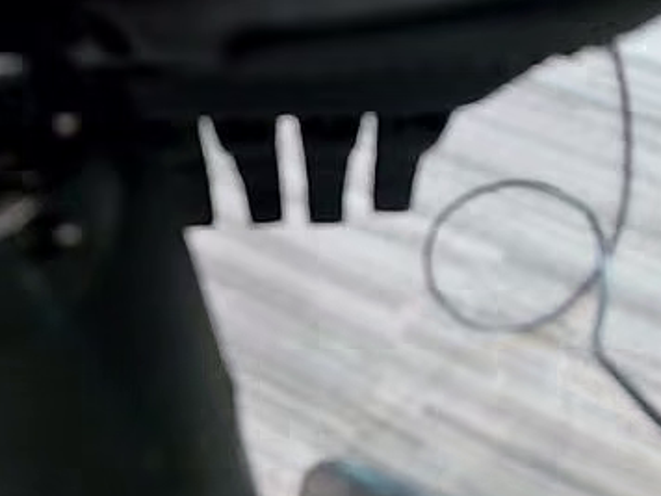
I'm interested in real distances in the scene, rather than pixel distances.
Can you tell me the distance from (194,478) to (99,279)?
3.6 cm

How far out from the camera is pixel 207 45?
0.054 metres

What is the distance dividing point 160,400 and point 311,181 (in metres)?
0.076

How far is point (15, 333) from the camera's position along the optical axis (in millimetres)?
60

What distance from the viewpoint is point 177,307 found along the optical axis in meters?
0.075

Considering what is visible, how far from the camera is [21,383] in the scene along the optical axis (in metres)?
0.063

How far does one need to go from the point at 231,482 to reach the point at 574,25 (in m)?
0.080

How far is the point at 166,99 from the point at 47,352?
3.2 cm

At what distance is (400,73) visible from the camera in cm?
6.3

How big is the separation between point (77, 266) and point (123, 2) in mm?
29

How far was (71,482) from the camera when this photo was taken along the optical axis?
71 mm

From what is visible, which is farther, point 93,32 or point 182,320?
point 182,320

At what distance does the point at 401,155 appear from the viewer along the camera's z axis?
0.121 meters

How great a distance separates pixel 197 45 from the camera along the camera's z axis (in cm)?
5.4

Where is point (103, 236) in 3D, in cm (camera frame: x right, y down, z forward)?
(-2.6, -0.1, 6.3)

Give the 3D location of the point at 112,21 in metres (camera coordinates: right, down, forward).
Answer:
(-0.021, -0.021, 0.051)

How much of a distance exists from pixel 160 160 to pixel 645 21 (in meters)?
0.059

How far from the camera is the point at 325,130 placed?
11.3cm

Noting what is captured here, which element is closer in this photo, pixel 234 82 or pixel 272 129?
pixel 234 82

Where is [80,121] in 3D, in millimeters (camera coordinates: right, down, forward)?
(-28, -14, 61)

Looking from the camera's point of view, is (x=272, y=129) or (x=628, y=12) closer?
(x=628, y=12)
